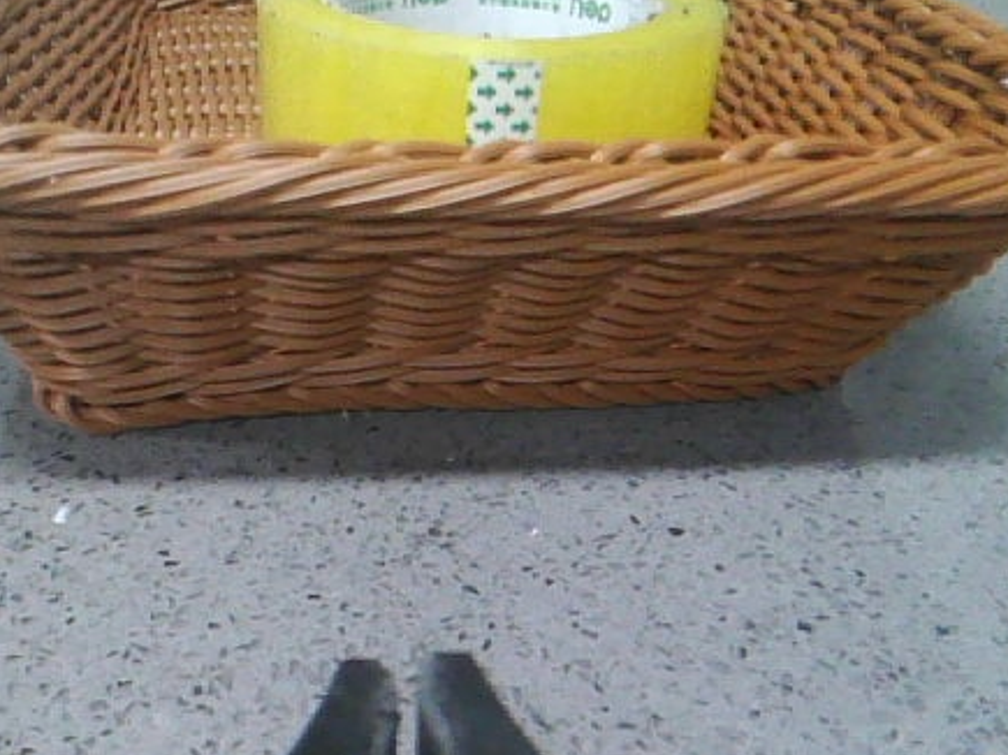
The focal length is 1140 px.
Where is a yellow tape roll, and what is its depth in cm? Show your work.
Position in the image: (381, 49)
Edge pixels: (260, 50), (719, 50)
Apparent size = 719 - 260 = 459 px
Actual size: about 10.3 cm
Depth = focal length * actual size / apparent size = 1140 * 10.3 / 459 = 25.6 cm
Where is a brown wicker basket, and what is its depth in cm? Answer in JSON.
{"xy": [327, 295], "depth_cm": 20.4}
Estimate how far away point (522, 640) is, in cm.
19.0
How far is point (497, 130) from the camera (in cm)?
23.8
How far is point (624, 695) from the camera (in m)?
0.18
